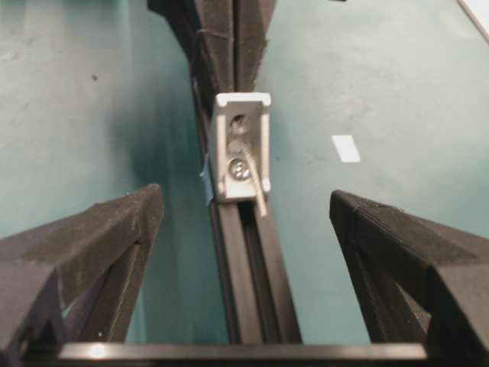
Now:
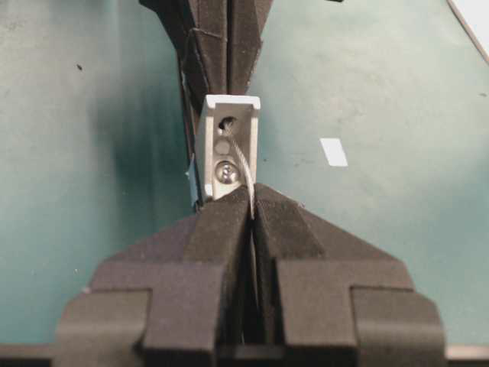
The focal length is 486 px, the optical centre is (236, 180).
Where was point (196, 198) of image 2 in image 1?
[211, 197]
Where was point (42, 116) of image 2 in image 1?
[60, 126]
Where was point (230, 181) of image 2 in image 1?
[243, 178]
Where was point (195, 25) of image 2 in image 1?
[202, 26]
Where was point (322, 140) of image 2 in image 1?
[334, 137]
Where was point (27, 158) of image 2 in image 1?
[48, 167]
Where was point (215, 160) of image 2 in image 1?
[227, 159]
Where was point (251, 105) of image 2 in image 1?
[261, 102]
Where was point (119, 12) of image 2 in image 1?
[130, 23]
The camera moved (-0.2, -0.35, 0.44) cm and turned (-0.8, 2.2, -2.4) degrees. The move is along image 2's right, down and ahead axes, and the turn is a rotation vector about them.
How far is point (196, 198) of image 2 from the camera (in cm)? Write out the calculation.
In image 1: (211, 197)
Lens distortion: small
With the camera's turn undone = (211, 197) rotated by (0.8, -2.2, 2.4) degrees = (192, 189)
Disparity in y = 189 - 198 = -9 px, too small to triangulate
Estimated depth ≈ 18.3 cm
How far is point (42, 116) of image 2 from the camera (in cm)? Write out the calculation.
In image 1: (60, 126)
Lens distortion: small
With the camera's turn undone = (60, 126) rotated by (0.8, -2.2, 2.4) degrees = (41, 110)
Disparity in y = 110 - 116 = -6 px, too small to triangulate
Estimated depth ≈ 22.5 cm
